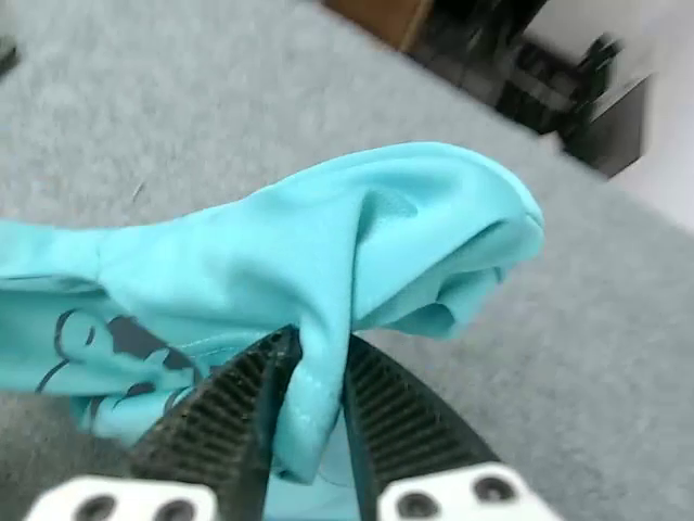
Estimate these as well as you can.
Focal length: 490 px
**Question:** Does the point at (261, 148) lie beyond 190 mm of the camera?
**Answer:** Yes

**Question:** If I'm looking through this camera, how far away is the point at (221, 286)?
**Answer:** 14.0 cm

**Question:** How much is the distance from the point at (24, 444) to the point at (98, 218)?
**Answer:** 15.9 cm

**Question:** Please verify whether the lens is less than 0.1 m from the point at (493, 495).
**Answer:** Yes

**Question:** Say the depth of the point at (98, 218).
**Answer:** 37.1 cm

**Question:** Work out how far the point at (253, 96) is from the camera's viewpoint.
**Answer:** 44.7 cm

